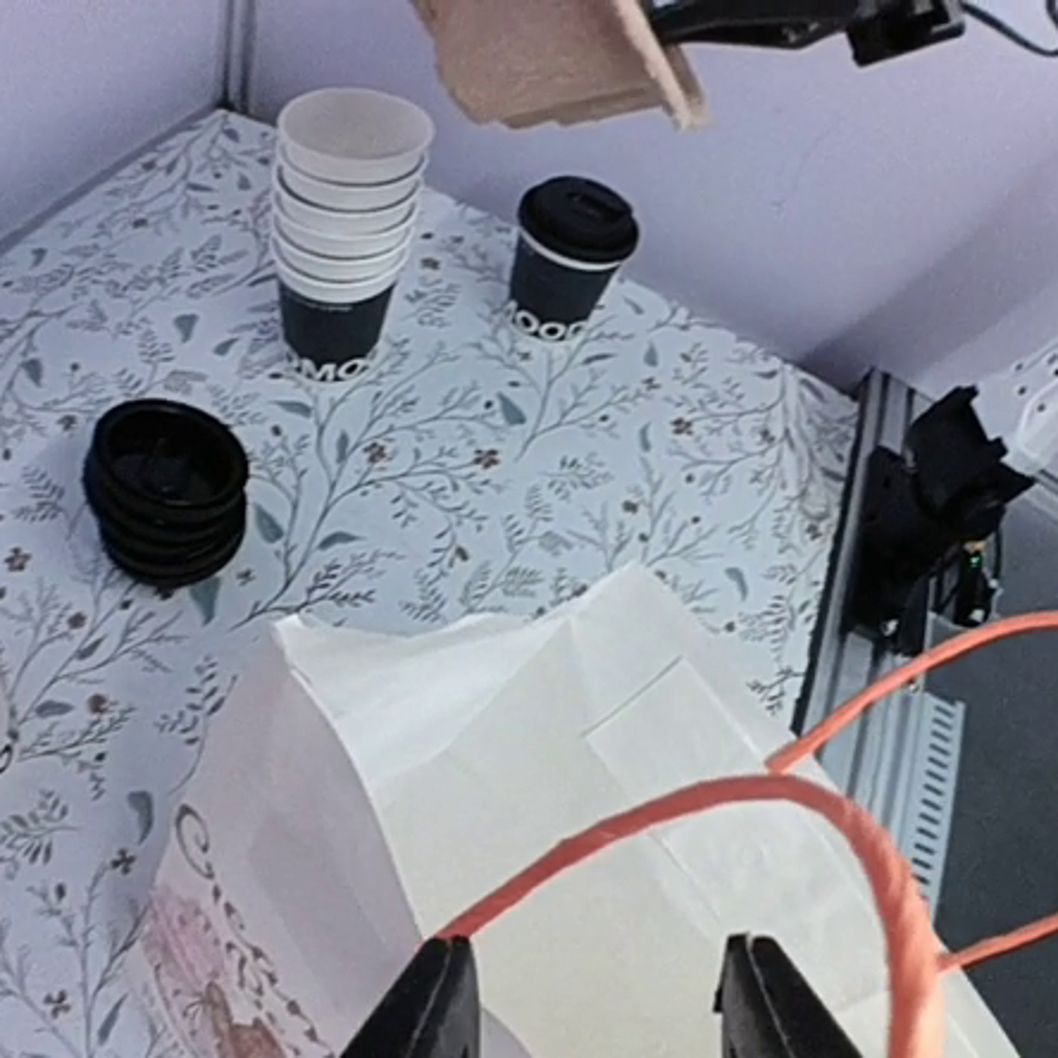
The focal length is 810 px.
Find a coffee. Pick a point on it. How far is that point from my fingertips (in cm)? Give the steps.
Where the fingertips would meet: pixel (600, 971), depth ~ 9.4 cm
Coffee: pixel (582, 237), depth ~ 52.5 cm
Forward = object depth - fingertip depth = 52.5 - 9.4 = 43.1 cm
Right of the fingertips ~ -1.1 cm
Down from the fingertips ~ -27.2 cm
Straight-line distance = sqrt(forward**2 + right**2 + down**2) = sqrt(43.1**2 + (-1.1)**2 + (-27.2)**2) = 51.0 cm
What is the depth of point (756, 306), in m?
0.748
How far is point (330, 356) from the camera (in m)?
0.501
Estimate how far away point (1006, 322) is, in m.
0.671
